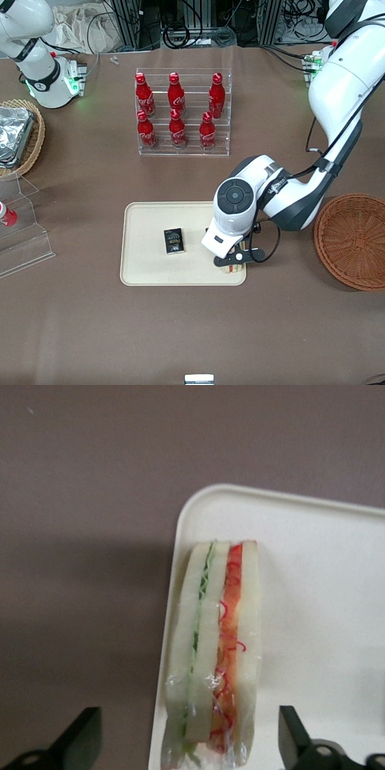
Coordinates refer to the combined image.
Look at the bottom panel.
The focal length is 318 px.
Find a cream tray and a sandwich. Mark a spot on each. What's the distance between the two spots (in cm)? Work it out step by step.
Cream tray: at (338, 590), depth ~ 25.0 cm
Sandwich: at (216, 655), depth ~ 17.0 cm
Gap across the image ~ 9.8 cm
Depth gap = 25.0 - 17.0 = 8.0 cm
Distance = sqrt(gap across the image**2 + depth gap**2) = sqrt(9.8**2 + 8.0**2) = 12.7 cm
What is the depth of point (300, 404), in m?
0.232
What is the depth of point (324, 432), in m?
0.234
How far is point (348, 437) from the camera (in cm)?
23.4
